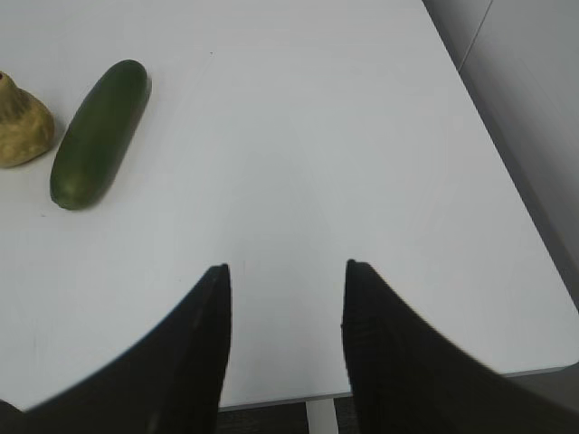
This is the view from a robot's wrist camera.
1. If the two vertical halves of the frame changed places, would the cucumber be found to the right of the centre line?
Yes
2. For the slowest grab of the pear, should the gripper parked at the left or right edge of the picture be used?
Right
